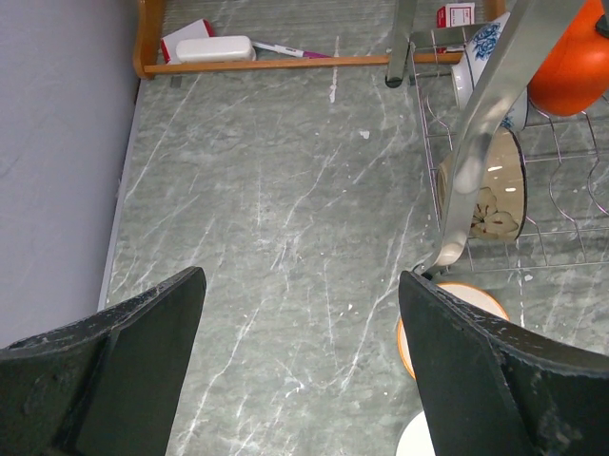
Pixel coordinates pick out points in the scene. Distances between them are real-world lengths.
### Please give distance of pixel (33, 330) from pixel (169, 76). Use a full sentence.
The distance of pixel (33, 330) from pixel (169, 76) is about 14.9 inches.

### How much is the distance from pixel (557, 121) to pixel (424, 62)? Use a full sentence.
Measured point to point, pixel (557, 121) and pixel (424, 62) are 7.1 inches apart.

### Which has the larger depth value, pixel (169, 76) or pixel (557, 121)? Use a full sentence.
Comparing pixel (169, 76) with pixel (557, 121), the object at greater depth is pixel (169, 76).

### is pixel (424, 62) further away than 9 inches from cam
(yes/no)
yes

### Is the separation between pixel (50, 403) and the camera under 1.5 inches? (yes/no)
no

